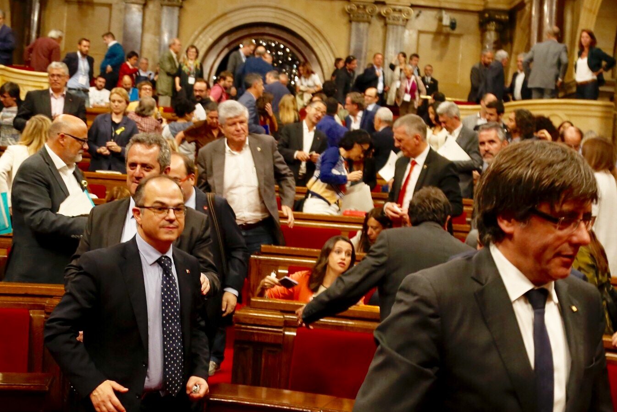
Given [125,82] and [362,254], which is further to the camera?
[125,82]

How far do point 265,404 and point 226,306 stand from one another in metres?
1.24

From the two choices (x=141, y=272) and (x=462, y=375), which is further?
(x=141, y=272)

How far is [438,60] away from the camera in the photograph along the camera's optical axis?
20.7m

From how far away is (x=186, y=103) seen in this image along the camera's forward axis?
9597mm

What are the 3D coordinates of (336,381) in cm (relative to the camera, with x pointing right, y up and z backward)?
(12, -72, -392)

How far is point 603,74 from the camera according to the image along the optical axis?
15.0 metres

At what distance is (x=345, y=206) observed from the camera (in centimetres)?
845

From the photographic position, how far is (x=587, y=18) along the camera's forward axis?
51.9 ft

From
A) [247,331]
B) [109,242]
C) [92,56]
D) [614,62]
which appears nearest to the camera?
[109,242]

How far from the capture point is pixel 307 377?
395 centimetres

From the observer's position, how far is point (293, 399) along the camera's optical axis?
10.6ft

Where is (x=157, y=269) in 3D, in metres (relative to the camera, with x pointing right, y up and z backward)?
(-0.49, -0.21, -3.13)

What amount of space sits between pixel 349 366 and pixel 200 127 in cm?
306

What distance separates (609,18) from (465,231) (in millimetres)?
9631

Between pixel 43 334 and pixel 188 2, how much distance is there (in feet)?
58.6

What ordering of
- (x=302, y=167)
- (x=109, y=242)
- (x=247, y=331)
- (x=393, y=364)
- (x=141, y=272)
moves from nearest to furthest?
(x=393, y=364) → (x=141, y=272) → (x=109, y=242) → (x=247, y=331) → (x=302, y=167)

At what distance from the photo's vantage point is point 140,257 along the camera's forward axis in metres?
3.10

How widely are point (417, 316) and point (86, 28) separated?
65.2ft

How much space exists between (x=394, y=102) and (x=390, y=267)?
13.6 meters

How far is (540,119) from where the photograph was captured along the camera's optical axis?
6759 millimetres

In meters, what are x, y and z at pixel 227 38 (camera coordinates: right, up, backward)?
(-1.75, 3.61, -20.90)

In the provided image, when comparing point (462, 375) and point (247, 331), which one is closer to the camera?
point (462, 375)
